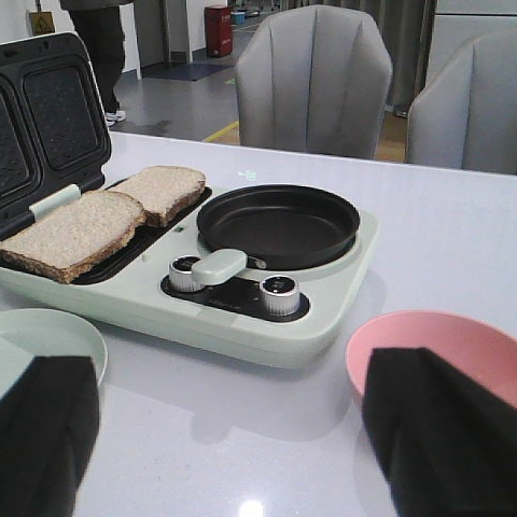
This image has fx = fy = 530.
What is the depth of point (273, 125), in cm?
181.1
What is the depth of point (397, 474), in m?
0.087
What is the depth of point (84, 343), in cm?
47.8
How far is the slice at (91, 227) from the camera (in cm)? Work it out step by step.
Actual size ~ 13.4 cm
Endpoints: (24, 269), (136, 201)
Size in pixels = sqrt((136 - 24)**2 + (269 - 201)**2) = 131 px
Depth = focal length * actual size / size in pixels = 530 * 13.4 / 131 = 54.2 cm
